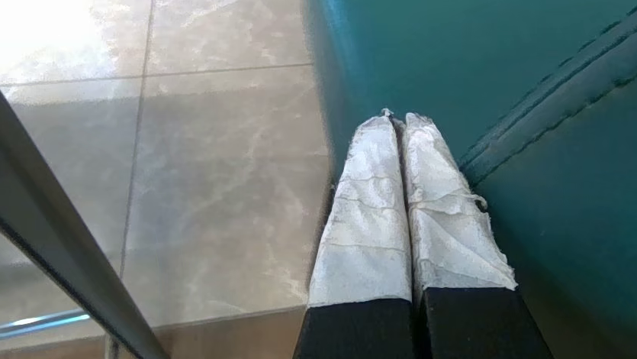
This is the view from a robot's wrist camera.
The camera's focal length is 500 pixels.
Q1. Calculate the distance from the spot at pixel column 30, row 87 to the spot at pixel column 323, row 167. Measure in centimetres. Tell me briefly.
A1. My estimate is 67.5 cm.

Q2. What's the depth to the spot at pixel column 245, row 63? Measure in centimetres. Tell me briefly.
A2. It's about 120.2 cm away.

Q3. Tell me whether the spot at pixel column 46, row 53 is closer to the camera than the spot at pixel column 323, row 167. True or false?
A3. False

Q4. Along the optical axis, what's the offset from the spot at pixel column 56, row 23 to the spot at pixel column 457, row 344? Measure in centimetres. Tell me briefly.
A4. That's about -119.3 cm.

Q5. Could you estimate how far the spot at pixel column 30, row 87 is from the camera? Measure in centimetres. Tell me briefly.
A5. Its depth is about 111.7 cm.

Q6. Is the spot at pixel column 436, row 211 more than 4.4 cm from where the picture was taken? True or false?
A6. True

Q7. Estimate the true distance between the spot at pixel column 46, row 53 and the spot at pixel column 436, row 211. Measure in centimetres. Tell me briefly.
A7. Straight line: 131.4 cm.

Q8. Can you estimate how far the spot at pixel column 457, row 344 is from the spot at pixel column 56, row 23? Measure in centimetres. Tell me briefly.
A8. Estimated: 143.3 cm.

